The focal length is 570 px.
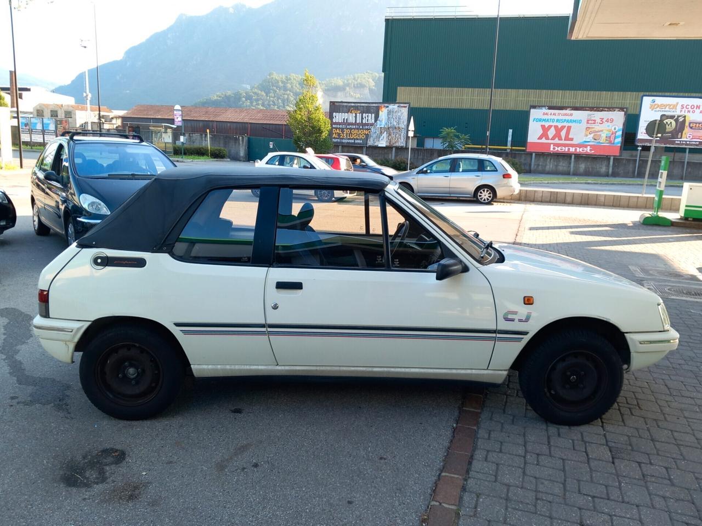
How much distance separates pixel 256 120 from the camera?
65000mm

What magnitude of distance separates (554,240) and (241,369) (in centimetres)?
965

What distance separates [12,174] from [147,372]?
23782 millimetres

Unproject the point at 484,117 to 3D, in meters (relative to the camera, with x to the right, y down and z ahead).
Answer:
(11.00, -11.99, 46.88)

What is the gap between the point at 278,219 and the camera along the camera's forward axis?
12.6 feet

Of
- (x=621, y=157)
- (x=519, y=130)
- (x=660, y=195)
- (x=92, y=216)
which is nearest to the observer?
(x=92, y=216)

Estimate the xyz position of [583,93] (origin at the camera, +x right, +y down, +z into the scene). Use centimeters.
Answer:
(1892, -1379, 4625)

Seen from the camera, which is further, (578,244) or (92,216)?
(578,244)

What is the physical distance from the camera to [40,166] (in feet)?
33.1

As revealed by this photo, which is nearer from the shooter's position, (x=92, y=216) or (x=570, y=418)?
(x=570, y=418)

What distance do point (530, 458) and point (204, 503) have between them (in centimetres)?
198

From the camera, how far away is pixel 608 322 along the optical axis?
12.7ft

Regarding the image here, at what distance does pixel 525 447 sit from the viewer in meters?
3.69

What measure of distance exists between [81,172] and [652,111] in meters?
38.5

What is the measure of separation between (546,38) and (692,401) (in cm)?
4753

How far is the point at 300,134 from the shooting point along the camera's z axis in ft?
123

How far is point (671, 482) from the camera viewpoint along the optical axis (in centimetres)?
334

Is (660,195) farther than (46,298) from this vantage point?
Yes

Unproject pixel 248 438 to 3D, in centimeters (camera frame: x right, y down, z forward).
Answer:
(-67, 116, 375)

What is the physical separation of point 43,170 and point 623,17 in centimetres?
1238

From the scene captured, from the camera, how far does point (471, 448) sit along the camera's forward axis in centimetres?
366

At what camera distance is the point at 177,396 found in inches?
166

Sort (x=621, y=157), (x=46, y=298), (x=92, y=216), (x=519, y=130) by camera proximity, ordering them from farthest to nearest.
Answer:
(x=519, y=130) → (x=621, y=157) → (x=92, y=216) → (x=46, y=298)
